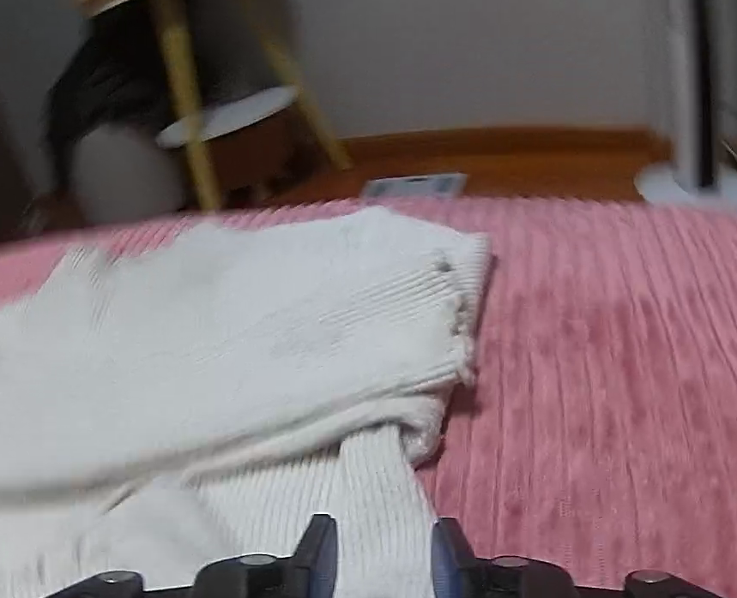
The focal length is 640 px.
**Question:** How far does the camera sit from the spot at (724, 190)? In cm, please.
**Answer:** Approx. 128.4 cm.

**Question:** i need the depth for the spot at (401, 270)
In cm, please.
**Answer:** Approx. 32.0 cm.

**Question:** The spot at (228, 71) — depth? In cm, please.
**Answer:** Approx. 181.7 cm.

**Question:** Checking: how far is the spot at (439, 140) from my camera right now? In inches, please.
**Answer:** Approx. 69.5 in.

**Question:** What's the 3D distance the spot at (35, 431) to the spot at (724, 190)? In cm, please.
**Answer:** Approx. 142.5 cm.

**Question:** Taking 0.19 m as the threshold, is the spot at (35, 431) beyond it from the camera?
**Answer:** Yes.

